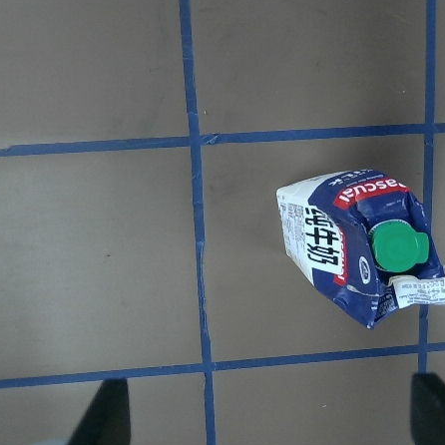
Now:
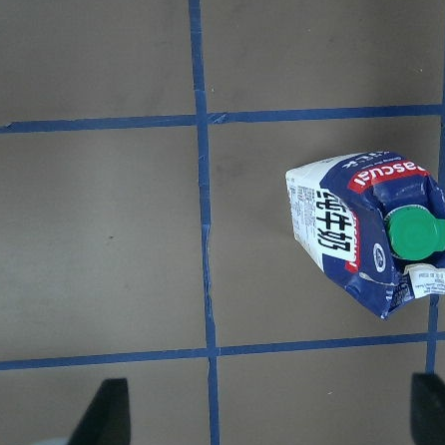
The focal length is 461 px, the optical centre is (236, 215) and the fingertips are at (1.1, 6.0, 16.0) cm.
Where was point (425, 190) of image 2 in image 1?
[406, 205]
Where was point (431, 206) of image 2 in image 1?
[412, 220]
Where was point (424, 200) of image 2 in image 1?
[405, 214]
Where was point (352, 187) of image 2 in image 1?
[337, 203]
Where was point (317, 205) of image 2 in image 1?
[306, 221]
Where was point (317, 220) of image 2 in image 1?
[307, 235]
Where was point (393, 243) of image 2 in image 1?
[377, 256]
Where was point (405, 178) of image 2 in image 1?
[387, 194]
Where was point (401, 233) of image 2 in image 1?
[384, 247]
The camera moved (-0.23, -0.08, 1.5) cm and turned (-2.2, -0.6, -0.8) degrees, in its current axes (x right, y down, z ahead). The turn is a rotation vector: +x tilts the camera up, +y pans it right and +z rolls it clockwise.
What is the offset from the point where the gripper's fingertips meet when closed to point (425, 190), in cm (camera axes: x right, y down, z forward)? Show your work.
Same point in image 1: (406, 205)
Lens distortion: small
Corrected for the turn = (406, 205) rotated by (2.2, 0.6, 0.8) degrees = (412, 190)
Shift in x = 412 - 425 = -13 px
Pixels from centre = 412 - 236 = 176 px
Depth = (focal length * move right - pixels from centre * move ahead) / shift = (461 * (-0.23) - 176 * 1.5) / (-13) = (-106.03 - 264) / (-13) = -370.03 / (-13) = 28.5 cm
Right of the camera = (x - centre x) * depth / focal length = (425 - 236) * 28.5 / 461 = 11.7 cm
Down from the camera = (y - centre y) * depth / focal length = (190 - 215) * 28.5 / 461 = -1.5 cm
Offset = (right, down, depth) - fingertips = (11.7, -1.5, 28.5) - (1.1, 6.0, 16.0) = (10.6, -7.5, 12.5) cm
Is that point where the fingertips would close? no
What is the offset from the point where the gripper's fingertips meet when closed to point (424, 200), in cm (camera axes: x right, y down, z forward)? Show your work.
Same point in image 1: (405, 214)
Lens distortion: small
Corrected for the turn = (405, 214) rotated by (2.2, 0.6, 0.8) degrees = (411, 199)
Shift in x = 411 - 424 = -13 px
Pixels from centre = 411 - 236 = 175 px
Depth = (focal length * move right - pixels from centre * move ahead) / shift = (461 * (-0.23) - 175 * 1.5) / (-13) = (-106.03 - 262.5) / (-13) = -368.53 / (-13) = 28.3 cm
Right of the camera = (x - centre x) * depth / focal length = (424 - 236) * 28.3 / 461 = 11.5 cm
Down from the camera = (y - centre y) * depth / focal length = (200 - 215) * 28.3 / 461 = -0.9 cm
Offset = (right, down, depth) - fingertips = (11.5, -0.9, 28.3) - (1.1, 6.0, 16.0) = (10.4, -6.9, 12.3) cm
Is that point where the fingertips would close? no
